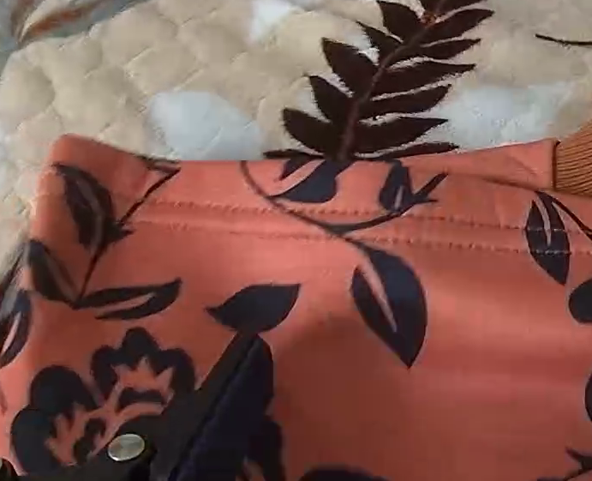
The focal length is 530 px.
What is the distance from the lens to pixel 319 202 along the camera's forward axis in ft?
0.449

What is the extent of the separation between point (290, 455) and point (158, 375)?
38 millimetres

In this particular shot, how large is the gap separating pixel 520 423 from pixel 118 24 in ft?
0.724

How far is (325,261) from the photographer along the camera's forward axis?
0.428 feet

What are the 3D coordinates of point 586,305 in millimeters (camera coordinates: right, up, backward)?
(72, -18, -117)

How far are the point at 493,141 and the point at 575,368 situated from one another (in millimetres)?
89

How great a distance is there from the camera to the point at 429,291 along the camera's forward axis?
0.124m

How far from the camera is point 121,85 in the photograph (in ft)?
0.658

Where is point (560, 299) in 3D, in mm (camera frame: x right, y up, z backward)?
(65, -16, -119)

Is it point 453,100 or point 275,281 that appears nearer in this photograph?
point 275,281

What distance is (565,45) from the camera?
0.619ft

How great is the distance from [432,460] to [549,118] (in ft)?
0.431

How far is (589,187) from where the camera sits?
142 mm

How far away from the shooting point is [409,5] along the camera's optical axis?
0.653 feet

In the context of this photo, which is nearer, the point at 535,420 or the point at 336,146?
the point at 535,420

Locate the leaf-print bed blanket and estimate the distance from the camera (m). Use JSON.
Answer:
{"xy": [271, 41], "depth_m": 0.204}

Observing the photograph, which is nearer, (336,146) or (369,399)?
(369,399)

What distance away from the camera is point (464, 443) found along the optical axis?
0.108m
